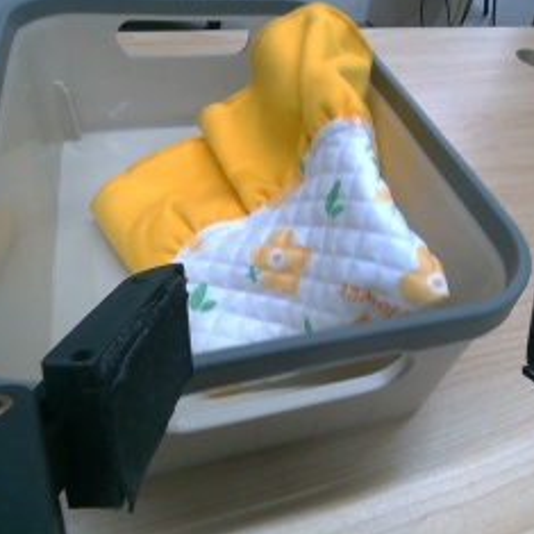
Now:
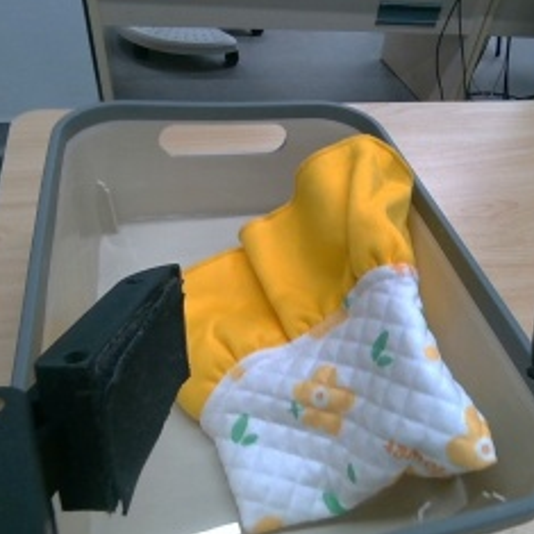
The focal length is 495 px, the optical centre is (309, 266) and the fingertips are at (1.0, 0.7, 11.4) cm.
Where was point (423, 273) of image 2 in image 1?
[382, 139]
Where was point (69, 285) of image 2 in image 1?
[26, 185]
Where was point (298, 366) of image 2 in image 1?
[256, 234]
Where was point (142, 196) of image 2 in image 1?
[103, 102]
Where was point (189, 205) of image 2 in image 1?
[153, 112]
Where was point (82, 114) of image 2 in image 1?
[31, 2]
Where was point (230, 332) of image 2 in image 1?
[189, 209]
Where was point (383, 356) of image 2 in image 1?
[336, 206]
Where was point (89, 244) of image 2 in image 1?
[50, 150]
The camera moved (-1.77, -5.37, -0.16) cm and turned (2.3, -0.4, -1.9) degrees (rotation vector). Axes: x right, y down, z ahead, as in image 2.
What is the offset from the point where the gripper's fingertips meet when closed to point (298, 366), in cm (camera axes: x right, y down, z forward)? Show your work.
Same point in image 1: (256, 234)
Lens distortion: small
Corrected for the turn = (256, 234) rotated by (-2.3, 0.4, 1.9) degrees = (260, 252)
Disparity in y = 252 - 366 = -114 px
Pixels from centre = 252 - 266 = -14 px
Depth = (focal length · move down - pixels from centre · move ahead) / disparity = (495 · (-5.37) - (-14) · (-0.16)) / (-114) = (-2658.15 - 2.24) / (-114) = -2660.39 / (-114) = 23.3 cm
Right of the camera = (x - centre x) · depth / focal length = (298 - 309) · 23.3 / 495 = -0.5 cm
Down from the camera = (y - centre y) · depth / focal length = (366 - 266) · 23.3 / 495 = 4.7 cm
From the fingertips = (right, down, depth) - fingertips = (-0.5, 4.7, 23.3) - (1.0, 0.7, 11.4) = (-1.5, 4.0, 11.9) cm
If I closed now, would that point be between the fingertips? no
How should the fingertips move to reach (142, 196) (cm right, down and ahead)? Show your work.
Same point in image 1: (103, 102)
Lens distortion: small
Corrected for the turn = (103, 102) rotated by (-2.3, 0.4, 1.9) degrees = (115, 118)
Disparity in y = 118 - 196 = -78 px
Pixels from centre = 118 - 266 = -148 px
Depth = (focal length · move down - pixels from centre · move ahead) / disparity = (495 · (-5.37) - (-148) · (-0.16)) / (-78) = (-2658.15 - 23.68) / (-78) = -2681.83 / (-78) = 34.4 cm
Right of the camera = (x - centre x) · depth / focal length = (142 - 309) · 34.4 / 495 = -11.6 cm
Down from the camera = (y - centre y) · depth / focal length = (196 - 266) · 34.4 / 495 = -4.9 cm
From the fingertips = (right, down, depth) - fingertips = (-11.6, -4.9, 34.4) - (1.0, 0.7, 11.4) = (-12.6, -5.6, 23.0) cm
If I closed now, would that point be between the fingertips? no
